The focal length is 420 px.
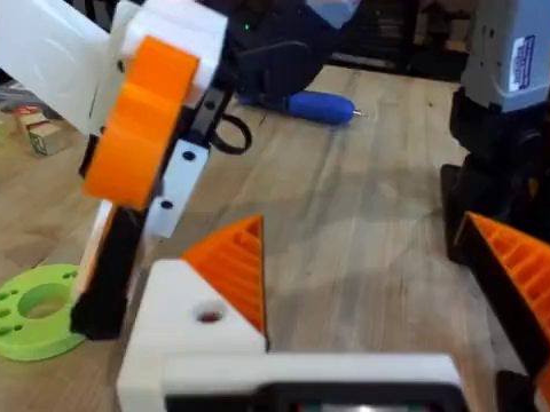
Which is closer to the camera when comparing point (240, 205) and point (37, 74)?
point (37, 74)

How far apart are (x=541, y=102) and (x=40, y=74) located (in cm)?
41.0

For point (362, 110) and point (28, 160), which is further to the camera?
point (362, 110)

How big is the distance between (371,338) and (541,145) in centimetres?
24.6

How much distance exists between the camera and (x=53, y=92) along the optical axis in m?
0.244

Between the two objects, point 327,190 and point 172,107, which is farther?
point 327,190

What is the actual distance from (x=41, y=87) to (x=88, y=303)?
0.434 feet

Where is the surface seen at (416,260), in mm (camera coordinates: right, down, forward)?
(144, 56, 430)

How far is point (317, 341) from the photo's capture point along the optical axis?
0.341 meters

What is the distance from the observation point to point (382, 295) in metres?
0.387

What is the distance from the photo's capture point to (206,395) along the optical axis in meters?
0.094

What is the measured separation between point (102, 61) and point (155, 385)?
191 mm

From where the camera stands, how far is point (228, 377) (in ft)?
0.312

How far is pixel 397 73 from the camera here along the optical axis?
1.684m

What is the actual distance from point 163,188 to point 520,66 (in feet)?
1.061

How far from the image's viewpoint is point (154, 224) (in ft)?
0.811

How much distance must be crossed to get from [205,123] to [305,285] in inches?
8.37

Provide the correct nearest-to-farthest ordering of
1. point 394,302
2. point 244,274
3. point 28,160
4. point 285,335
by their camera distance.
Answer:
point 244,274 → point 285,335 → point 394,302 → point 28,160

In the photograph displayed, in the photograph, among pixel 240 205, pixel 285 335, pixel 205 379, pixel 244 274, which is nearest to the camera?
pixel 205 379

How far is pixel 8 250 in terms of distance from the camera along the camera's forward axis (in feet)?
1.315

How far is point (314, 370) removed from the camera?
95 millimetres

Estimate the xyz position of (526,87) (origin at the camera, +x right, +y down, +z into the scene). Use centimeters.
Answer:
(22.2, -10.5, 37.6)

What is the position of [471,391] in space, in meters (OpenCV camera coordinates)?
(0.147, 0.139, 0.313)
